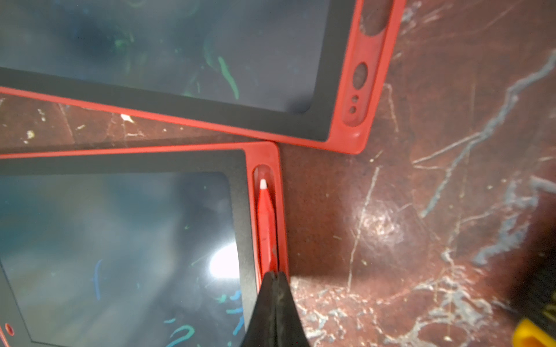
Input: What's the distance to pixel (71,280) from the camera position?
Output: The depth is 12.7 cm.
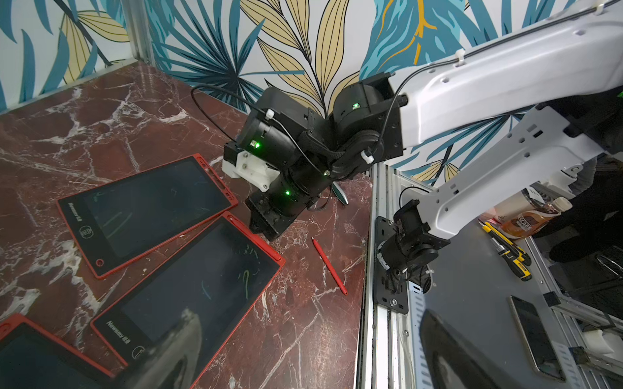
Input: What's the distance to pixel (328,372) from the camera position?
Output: The depth is 33.1 cm.
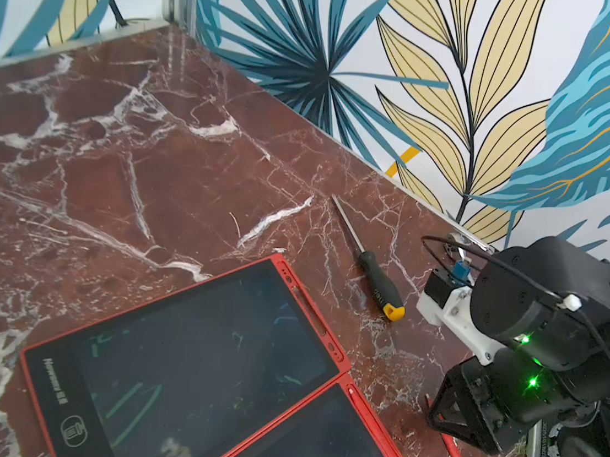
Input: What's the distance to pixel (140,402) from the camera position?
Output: The depth is 31.2 cm.
